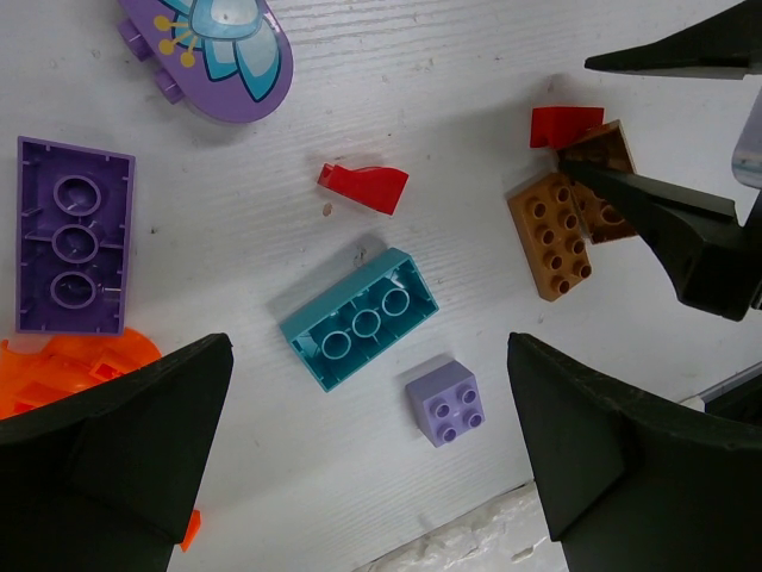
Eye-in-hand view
Q: Please report the left/right offset of the purple brick at pixel (445, 399) from the gripper. In centimetres, please. No need to be exact.
A: right by 4
Q: my fingertips and the purple plate at pixel (223, 50), less than 20 cm apart? Answer yes or no.
A: Yes
Q: The purple brick at pixel (445, 399): still ahead of the fingertips after they advance 5 cm in the direction they face? Answer yes or no.
A: No
